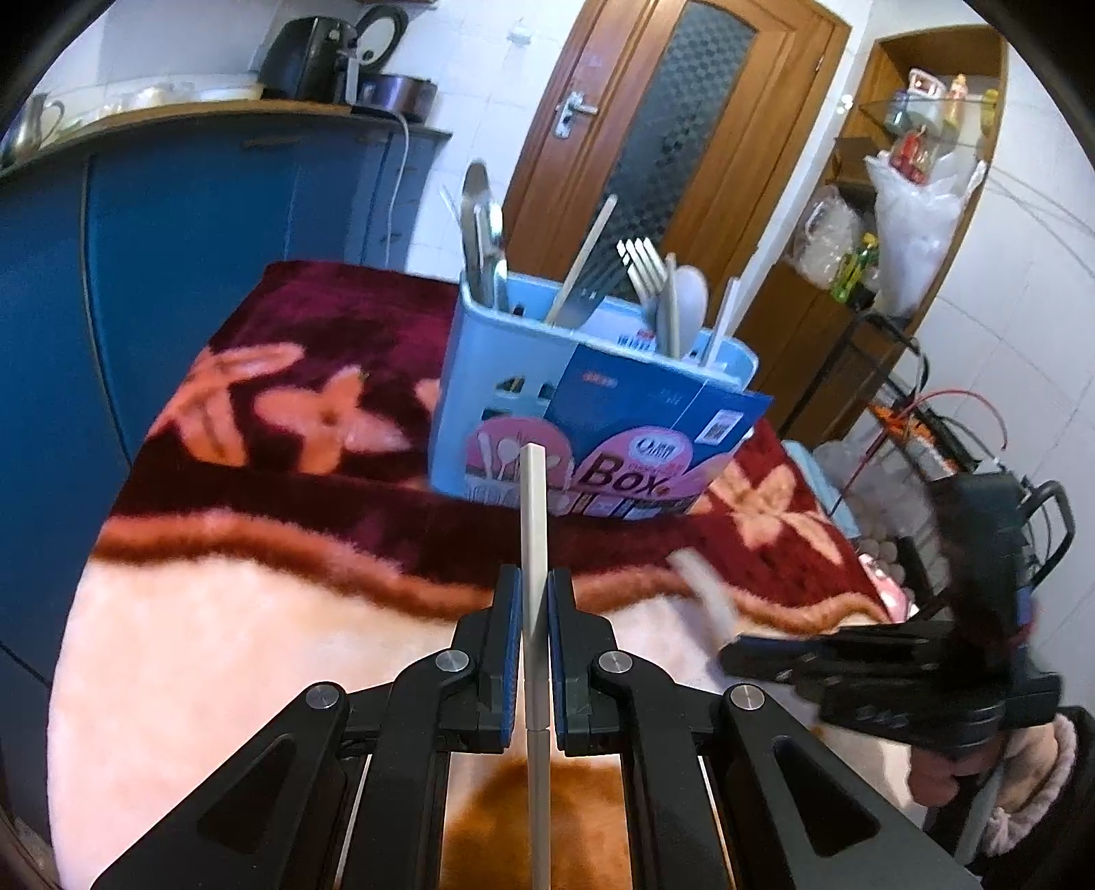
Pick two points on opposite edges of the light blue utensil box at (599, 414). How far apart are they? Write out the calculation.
Real span: about 12.6 cm
Endpoints: (578, 513), (624, 301)
Span in the image = sqrt((624 - 578)^2 + (513 - 301)^2) = 217 px
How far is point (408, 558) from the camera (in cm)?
18.7
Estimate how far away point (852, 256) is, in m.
0.833
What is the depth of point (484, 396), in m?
0.186
